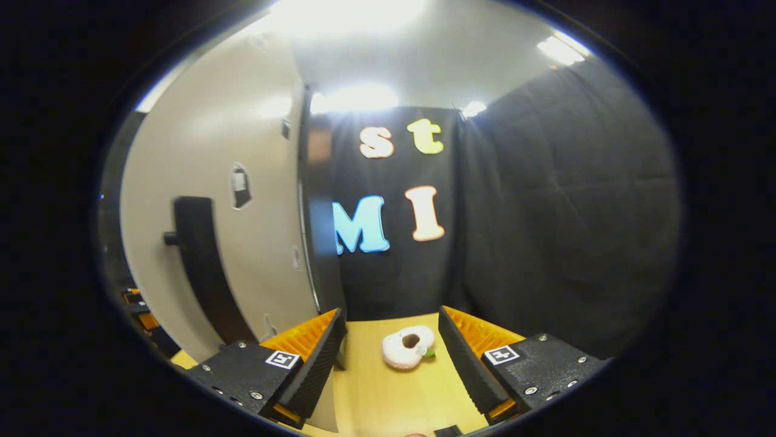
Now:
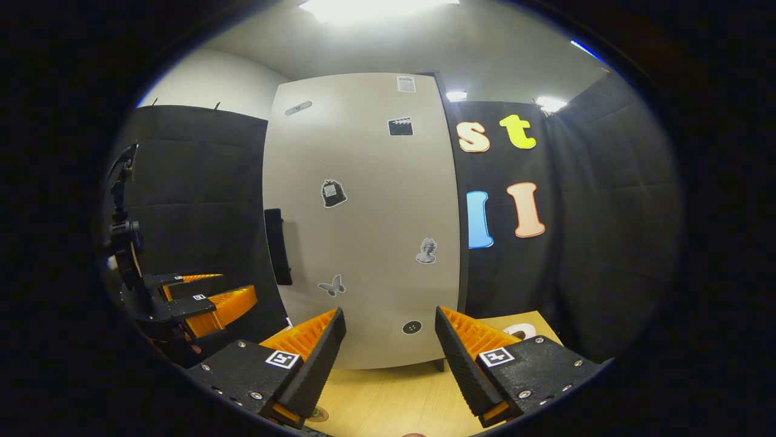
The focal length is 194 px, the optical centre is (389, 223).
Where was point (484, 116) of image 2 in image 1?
[393, 121]
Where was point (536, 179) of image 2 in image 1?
[437, 183]
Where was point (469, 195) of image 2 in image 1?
[364, 200]
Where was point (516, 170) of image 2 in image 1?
[418, 175]
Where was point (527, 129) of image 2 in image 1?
[436, 134]
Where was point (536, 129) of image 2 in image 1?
[447, 133]
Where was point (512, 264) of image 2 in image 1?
[412, 266]
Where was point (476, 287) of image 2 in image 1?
[376, 290]
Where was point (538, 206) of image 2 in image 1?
[437, 210]
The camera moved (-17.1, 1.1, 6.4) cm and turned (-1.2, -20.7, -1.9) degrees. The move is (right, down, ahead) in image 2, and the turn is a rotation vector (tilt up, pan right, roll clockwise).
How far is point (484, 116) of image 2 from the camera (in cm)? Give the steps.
Same point in image 1: (393, 121)
Lens distortion: too large to triangulate
Estimated depth ≈ 102.0 cm
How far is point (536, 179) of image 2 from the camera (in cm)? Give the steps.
Same point in image 1: (437, 183)
Lens distortion: too large to triangulate
Estimated depth ≈ 84.0 cm
